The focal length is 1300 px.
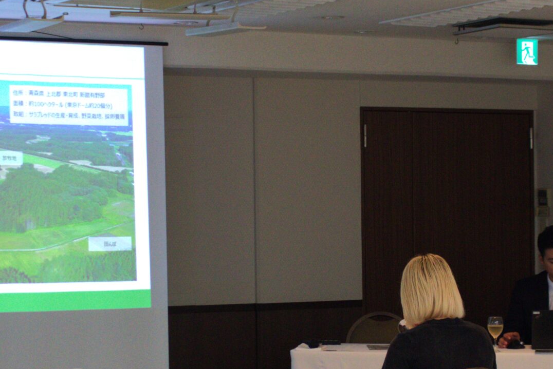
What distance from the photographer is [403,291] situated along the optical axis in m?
5.00

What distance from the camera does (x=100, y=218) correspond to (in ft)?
26.0

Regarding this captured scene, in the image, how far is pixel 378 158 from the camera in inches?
378

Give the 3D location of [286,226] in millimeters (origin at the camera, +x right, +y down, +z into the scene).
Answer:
(68, 300, 9253)

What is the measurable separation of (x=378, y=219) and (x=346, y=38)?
55.3 inches

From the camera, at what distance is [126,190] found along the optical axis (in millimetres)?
7990

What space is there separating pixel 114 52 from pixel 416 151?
8.98 ft

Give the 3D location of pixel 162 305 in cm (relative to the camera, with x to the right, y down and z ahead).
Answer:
(-70, 75, 805)

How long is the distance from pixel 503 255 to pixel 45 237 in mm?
3855

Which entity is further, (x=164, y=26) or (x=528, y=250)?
(x=528, y=250)

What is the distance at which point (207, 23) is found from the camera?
24.9 feet

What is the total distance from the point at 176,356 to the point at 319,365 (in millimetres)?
1979

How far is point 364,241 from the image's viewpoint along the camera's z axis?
31.3 feet

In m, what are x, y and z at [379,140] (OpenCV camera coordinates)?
(0.76, -0.32, 9.63)

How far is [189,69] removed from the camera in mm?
8737

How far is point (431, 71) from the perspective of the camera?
9266 mm

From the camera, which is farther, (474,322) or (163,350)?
(474,322)

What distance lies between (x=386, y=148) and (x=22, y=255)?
306 cm

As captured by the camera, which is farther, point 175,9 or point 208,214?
point 208,214

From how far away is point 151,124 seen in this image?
26.4ft

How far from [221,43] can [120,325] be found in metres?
2.03
